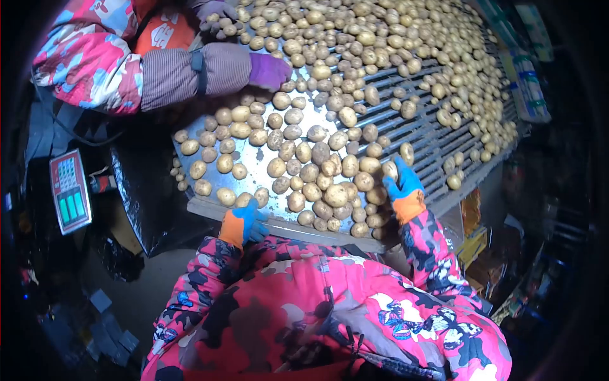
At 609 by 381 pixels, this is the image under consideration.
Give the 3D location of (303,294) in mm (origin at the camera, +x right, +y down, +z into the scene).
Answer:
(-2, 120, 193)

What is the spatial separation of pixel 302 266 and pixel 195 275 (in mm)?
225

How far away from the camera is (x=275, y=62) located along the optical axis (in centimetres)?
36.8

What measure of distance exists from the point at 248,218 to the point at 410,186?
1.178 ft

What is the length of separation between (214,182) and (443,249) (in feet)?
1.887

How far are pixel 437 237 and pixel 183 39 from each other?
0.865m

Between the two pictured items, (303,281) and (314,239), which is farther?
(314,239)

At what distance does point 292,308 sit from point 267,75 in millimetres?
410

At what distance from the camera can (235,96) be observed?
44.6 cm

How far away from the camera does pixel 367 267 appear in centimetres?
24.4

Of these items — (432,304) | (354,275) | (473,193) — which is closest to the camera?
(432,304)

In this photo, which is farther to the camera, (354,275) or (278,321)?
(354,275)

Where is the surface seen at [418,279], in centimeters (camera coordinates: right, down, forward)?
(23.1, 19.1, 31.5)

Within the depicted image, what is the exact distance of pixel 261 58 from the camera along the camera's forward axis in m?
0.345

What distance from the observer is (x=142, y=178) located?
58.0 centimetres

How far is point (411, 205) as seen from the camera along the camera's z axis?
367 millimetres

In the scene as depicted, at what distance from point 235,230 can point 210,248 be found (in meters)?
0.071

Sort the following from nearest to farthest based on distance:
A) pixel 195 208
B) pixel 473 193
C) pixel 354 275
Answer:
pixel 354 275 < pixel 195 208 < pixel 473 193

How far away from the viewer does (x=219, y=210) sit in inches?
18.57

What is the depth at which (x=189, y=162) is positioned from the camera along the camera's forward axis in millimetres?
480

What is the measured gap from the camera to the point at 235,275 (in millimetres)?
343

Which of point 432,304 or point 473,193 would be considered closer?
point 432,304

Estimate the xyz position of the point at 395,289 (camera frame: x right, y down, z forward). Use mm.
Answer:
(110, 126, 194)
